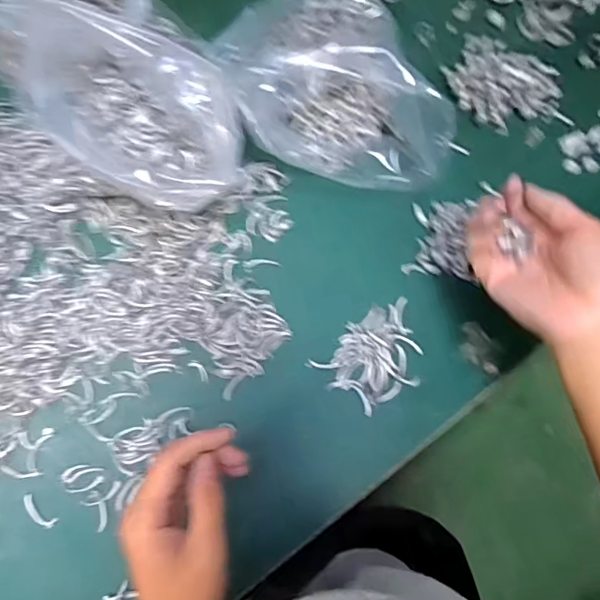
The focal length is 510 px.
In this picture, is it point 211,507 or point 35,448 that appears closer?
point 211,507

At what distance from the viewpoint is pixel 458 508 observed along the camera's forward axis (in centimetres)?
106.8

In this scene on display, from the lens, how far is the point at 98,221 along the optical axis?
43.4cm

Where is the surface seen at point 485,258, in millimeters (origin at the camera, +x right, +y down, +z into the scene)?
(126, -26, 359)

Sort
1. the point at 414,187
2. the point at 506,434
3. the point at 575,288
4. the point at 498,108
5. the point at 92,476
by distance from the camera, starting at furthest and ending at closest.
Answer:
1. the point at 506,434
2. the point at 498,108
3. the point at 414,187
4. the point at 92,476
5. the point at 575,288

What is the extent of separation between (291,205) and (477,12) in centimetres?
28.3

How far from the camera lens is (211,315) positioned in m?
0.414

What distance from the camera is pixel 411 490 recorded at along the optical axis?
3.398 ft

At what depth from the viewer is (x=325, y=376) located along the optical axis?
41.2 cm

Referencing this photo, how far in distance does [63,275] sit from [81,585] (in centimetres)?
24.2

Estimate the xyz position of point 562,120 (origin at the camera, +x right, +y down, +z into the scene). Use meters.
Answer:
(0.243, -0.164, 0.497)

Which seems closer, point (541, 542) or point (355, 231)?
point (355, 231)

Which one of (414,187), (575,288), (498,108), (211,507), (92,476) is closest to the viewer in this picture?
(211,507)

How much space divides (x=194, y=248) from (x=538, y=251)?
0.862ft

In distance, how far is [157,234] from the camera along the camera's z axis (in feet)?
1.416

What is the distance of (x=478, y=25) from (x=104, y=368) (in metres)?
0.481

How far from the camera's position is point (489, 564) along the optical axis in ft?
3.486

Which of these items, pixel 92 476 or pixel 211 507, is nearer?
pixel 211 507

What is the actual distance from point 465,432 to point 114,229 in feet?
2.940

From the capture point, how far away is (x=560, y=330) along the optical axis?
318 mm

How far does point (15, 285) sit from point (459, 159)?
405 mm

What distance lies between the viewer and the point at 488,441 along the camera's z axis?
1.087 meters

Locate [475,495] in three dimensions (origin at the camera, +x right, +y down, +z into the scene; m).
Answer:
(0.372, 0.424, 1.081)
